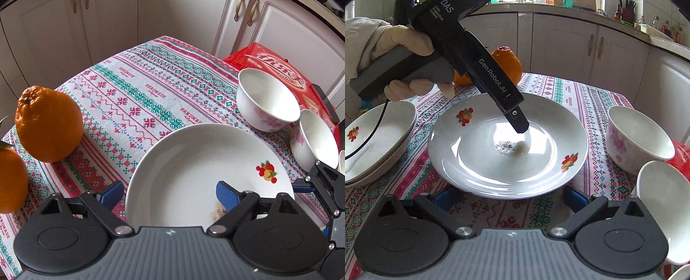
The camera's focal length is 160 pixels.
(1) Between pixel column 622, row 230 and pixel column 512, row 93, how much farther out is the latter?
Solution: Relative to the camera, pixel column 512, row 93 is deeper than pixel column 622, row 230 by 8.4 cm.
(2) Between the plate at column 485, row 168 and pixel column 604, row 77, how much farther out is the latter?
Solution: Relative to the camera, pixel column 604, row 77 is deeper than the plate at column 485, row 168 by 63.9 cm.
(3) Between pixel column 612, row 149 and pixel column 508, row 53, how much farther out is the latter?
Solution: Relative to the camera, pixel column 508, row 53 is deeper than pixel column 612, row 149 by 11.6 cm.
